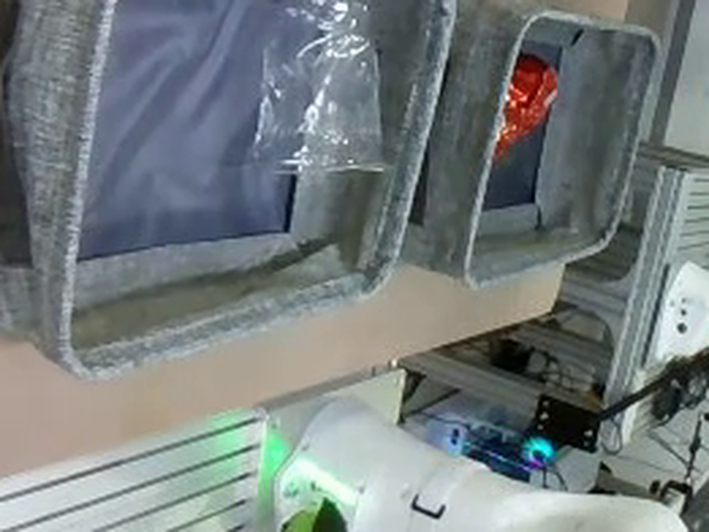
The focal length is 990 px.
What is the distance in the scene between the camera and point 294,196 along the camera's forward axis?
67.2 centimetres

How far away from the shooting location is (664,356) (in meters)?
1.987

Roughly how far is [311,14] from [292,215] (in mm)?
136

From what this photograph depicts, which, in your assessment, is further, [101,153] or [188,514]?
[188,514]

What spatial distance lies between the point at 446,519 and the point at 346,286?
14.51 inches

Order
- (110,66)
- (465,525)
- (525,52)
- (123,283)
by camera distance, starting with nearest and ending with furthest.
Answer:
(110,66), (123,283), (525,52), (465,525)

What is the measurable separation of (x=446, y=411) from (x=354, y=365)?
5.918 feet

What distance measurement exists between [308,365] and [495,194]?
0.256 metres

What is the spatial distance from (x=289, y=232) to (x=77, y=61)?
284 mm

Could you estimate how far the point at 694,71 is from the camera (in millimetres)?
3476

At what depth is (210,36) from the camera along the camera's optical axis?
1.862ft

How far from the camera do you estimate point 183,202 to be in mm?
591

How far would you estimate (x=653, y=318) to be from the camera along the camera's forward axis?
194.8cm

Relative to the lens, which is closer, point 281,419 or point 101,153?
point 101,153

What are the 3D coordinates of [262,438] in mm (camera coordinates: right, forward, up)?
(-95, 974, -170)

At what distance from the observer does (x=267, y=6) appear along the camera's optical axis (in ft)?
1.949

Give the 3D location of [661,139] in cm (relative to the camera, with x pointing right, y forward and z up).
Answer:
(115.5, 359.7, 48.5)

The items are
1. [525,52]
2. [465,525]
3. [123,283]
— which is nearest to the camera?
[123,283]

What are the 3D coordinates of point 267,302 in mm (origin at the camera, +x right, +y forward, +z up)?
(-53, 592, -22)

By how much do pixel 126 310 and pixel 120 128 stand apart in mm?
100

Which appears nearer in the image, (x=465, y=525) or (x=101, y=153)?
(x=101, y=153)

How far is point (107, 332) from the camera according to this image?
1.680 feet

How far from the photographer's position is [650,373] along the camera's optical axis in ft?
6.607
